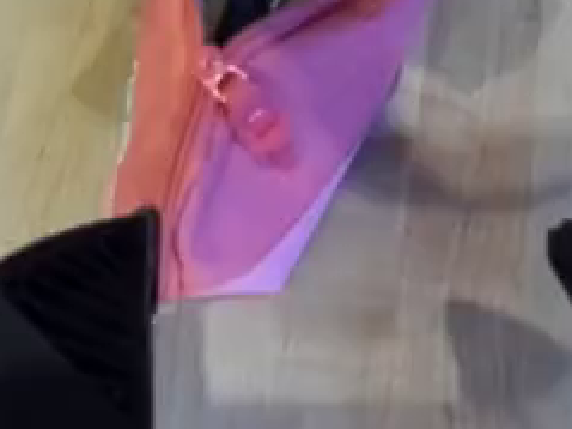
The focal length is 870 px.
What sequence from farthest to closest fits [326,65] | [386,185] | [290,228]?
[386,185] > [290,228] > [326,65]

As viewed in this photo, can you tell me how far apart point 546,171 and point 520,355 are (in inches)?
2.99

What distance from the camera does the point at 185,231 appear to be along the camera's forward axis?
303 millimetres

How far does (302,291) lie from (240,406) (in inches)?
2.05

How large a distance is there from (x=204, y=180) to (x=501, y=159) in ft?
0.463

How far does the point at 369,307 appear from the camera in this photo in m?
0.355

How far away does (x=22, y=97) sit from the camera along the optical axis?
1.278 ft

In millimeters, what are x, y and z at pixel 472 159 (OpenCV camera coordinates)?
(75, -23, 373)

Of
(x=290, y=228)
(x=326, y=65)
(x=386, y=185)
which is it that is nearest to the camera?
(x=326, y=65)

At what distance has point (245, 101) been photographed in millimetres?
295

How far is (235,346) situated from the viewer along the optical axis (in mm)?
352

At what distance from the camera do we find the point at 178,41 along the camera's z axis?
0.292 m

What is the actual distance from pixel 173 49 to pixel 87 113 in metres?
0.106

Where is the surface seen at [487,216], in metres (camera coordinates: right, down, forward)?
(0.079, 0.001, 0.365)

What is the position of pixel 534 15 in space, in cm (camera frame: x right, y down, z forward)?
(10.6, -8.6, 39.3)

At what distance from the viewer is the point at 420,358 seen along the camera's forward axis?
1.145 feet

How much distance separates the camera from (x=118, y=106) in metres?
0.387

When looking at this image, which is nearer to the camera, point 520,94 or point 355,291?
point 355,291

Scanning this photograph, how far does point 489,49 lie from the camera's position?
1.275 feet

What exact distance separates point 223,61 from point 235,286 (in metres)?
0.096

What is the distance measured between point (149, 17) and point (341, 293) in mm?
133
